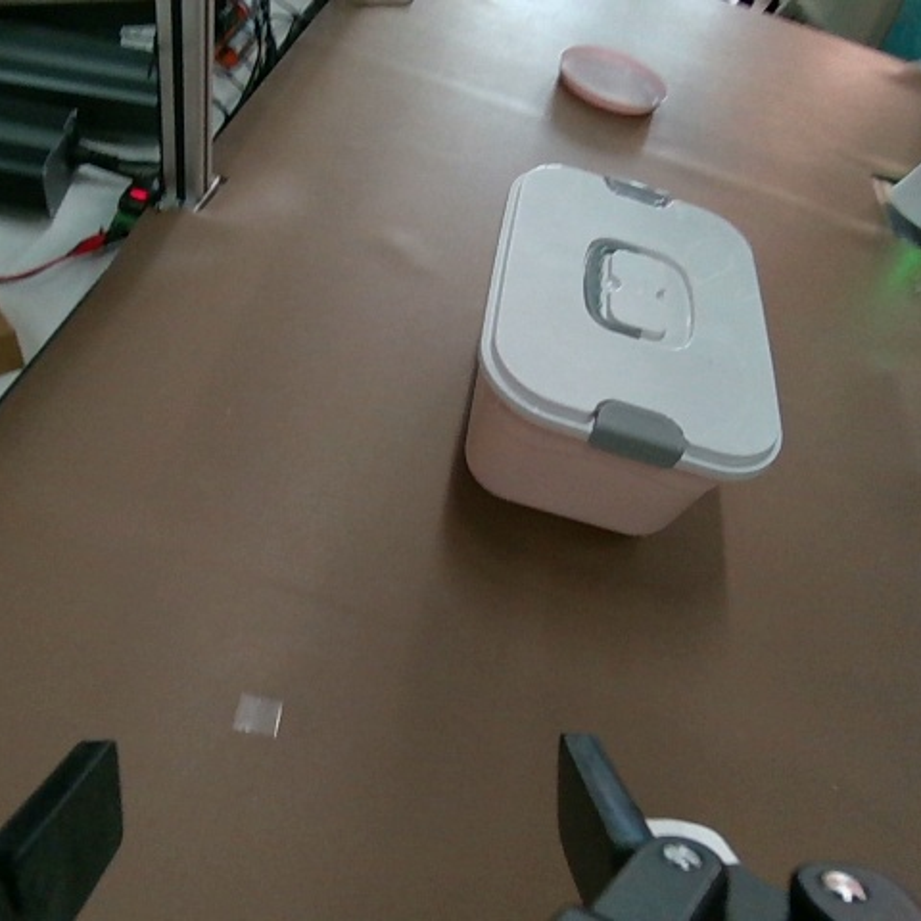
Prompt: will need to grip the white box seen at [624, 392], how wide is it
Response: 230 mm

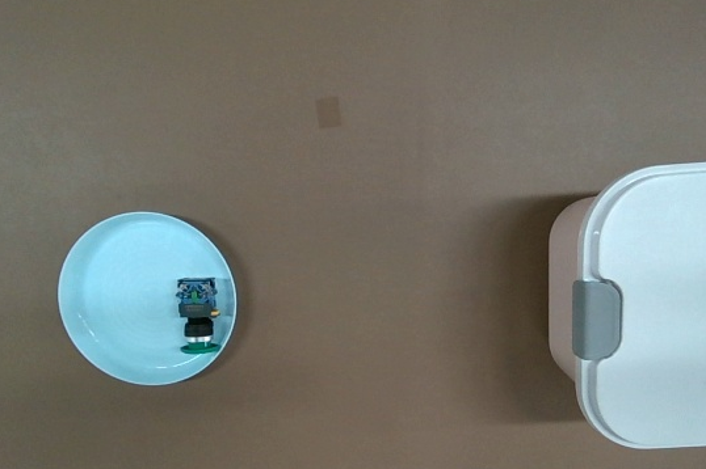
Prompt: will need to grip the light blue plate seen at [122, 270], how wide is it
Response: 184 mm

